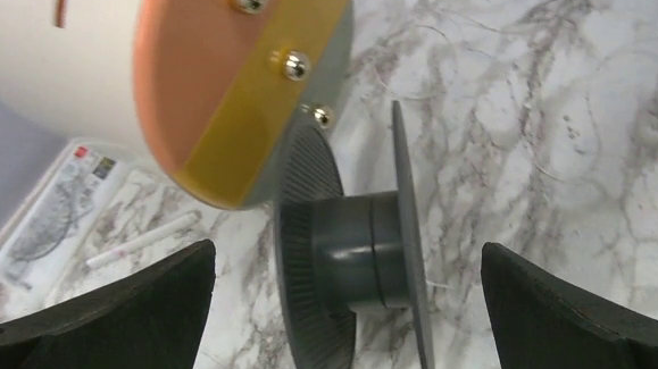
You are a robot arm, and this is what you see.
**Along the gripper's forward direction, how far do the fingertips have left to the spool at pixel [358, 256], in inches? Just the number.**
2.8

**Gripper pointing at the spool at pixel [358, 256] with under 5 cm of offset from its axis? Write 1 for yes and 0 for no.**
0

